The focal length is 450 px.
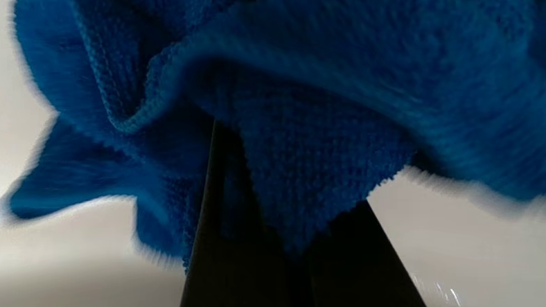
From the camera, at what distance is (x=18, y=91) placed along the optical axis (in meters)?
0.174

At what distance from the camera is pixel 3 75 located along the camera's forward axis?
0.170 m

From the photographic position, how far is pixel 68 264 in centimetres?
21.6

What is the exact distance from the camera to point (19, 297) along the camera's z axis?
21.9cm

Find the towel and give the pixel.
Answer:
(317, 38)

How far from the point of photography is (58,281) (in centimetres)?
21.9
